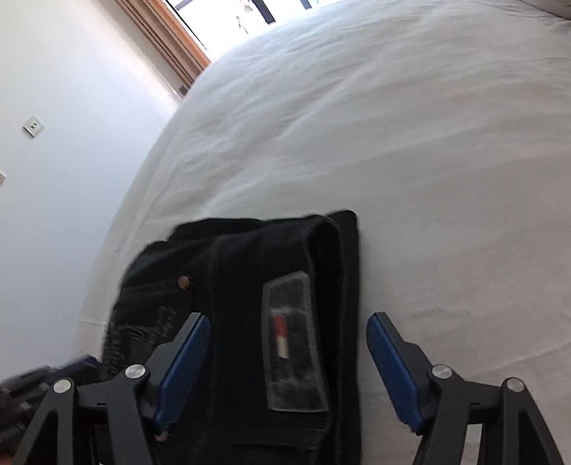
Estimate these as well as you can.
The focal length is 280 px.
[request] How far apart are pixel 230,195 and pixel 153,82 in real space, point to point? Round it.
[reply] 1.80 meters
[request] distance from camera to pixel 153,82? Round it.
[reply] 1.54 meters
[request] In this picture, how far from the camera is pixel 230,195? Round it.
[reply] 0.30 meters
